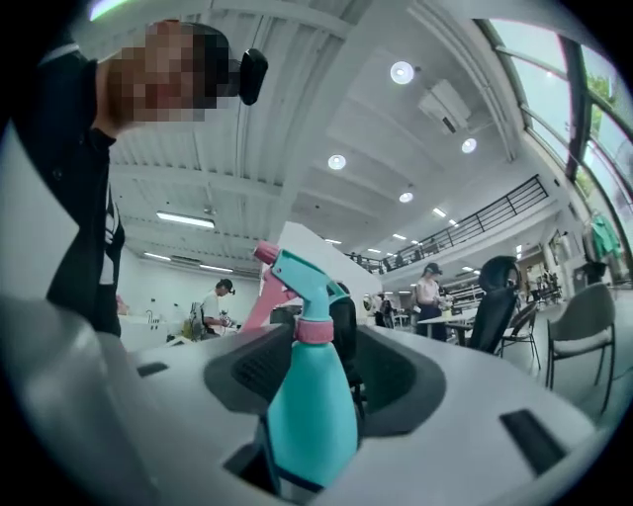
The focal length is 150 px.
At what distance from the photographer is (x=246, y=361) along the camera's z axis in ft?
0.180

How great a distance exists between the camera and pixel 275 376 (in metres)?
0.076

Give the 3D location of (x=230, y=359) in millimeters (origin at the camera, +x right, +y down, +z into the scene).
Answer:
(-38, 46, 49)

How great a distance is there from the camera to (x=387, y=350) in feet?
0.232

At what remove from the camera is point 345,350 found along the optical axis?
1.063 metres

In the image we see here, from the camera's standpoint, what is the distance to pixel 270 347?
2.98 inches

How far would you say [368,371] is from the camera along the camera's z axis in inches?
3.25

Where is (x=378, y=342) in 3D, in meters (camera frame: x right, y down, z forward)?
(0.035, 0.056, 0.080)

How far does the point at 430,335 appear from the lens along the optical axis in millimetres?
1468

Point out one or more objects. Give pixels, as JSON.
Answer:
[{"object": "bottle", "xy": [309, 405]}]

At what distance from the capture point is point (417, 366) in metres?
0.048
